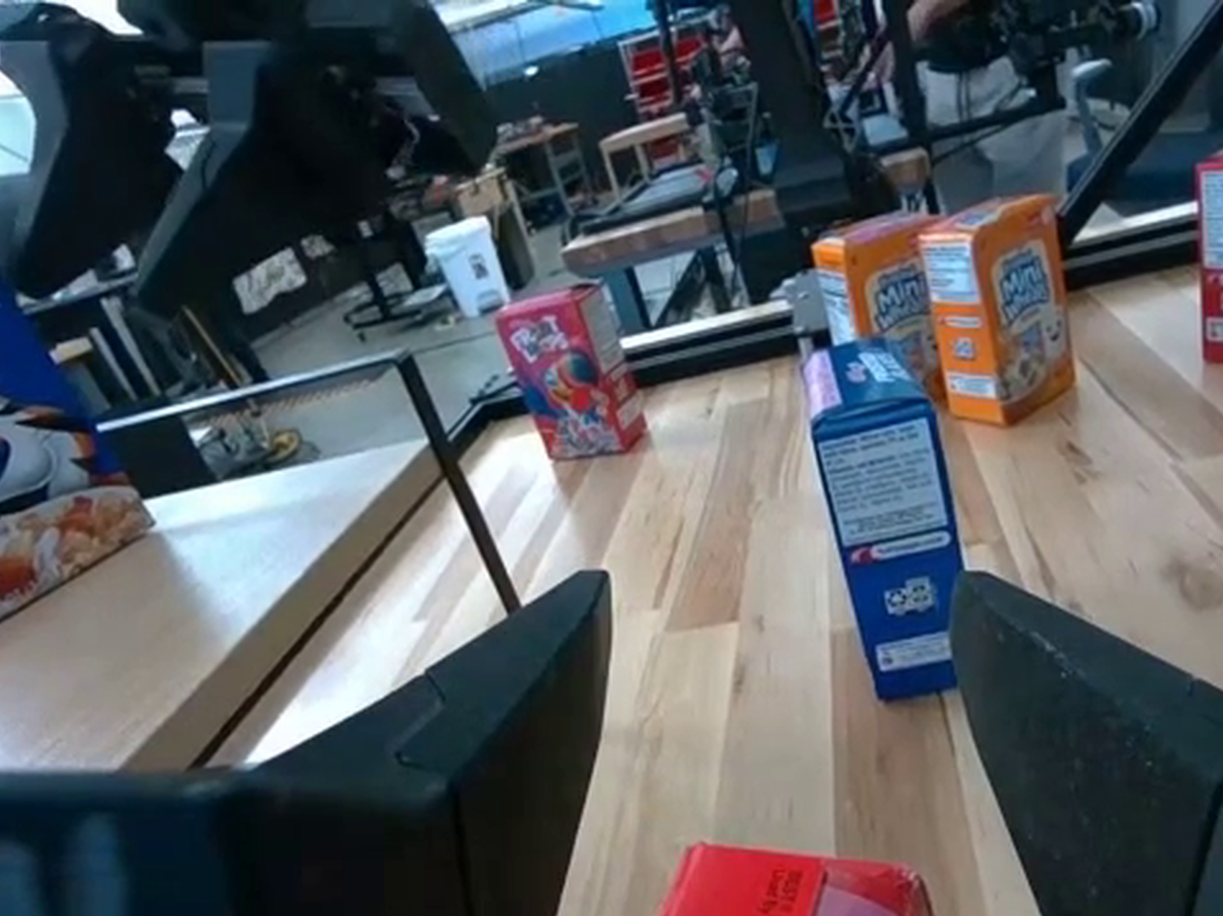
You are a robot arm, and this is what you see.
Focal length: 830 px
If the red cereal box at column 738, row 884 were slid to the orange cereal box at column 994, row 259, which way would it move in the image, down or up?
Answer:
Up.
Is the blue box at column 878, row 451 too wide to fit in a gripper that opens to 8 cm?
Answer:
No.
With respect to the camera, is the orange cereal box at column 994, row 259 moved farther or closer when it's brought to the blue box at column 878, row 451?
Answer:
Closer.
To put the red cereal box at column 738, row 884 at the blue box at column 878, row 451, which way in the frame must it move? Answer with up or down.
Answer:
Up.
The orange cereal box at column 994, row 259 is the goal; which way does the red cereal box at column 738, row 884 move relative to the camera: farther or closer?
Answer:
Farther.
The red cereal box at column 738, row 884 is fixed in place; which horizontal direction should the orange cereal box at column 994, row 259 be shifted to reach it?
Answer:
Left.
